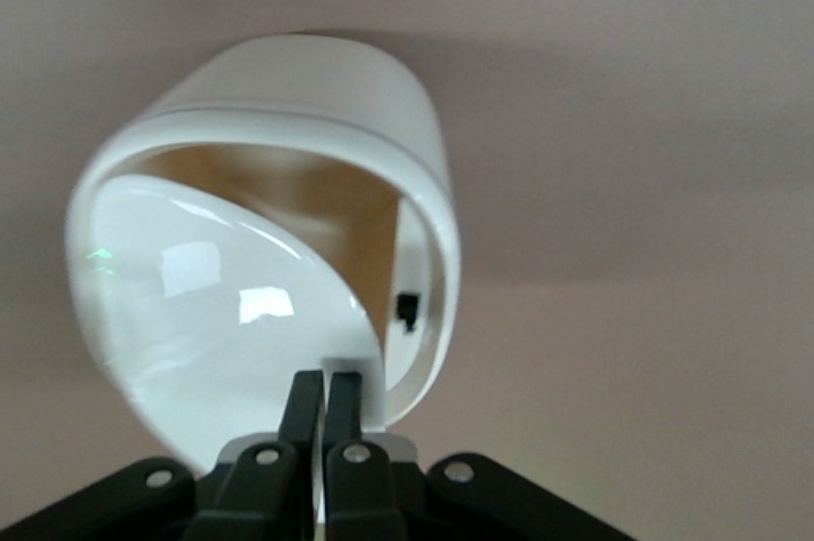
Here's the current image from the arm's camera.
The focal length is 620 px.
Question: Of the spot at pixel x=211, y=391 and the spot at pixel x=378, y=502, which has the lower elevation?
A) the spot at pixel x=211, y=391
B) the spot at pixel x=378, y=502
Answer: A) the spot at pixel x=211, y=391

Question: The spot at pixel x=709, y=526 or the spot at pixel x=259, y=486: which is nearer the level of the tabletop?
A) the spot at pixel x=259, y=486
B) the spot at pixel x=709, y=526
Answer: B) the spot at pixel x=709, y=526

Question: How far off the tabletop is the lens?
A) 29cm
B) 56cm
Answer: A) 29cm

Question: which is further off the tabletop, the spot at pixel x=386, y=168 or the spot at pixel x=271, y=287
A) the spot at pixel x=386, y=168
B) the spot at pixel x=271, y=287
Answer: B) the spot at pixel x=271, y=287

